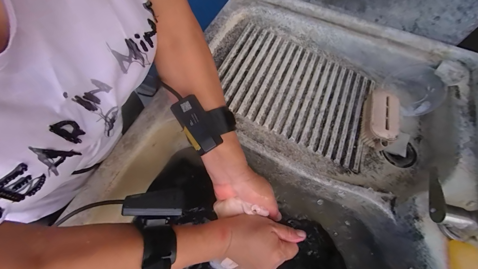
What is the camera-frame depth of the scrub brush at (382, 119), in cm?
45.7
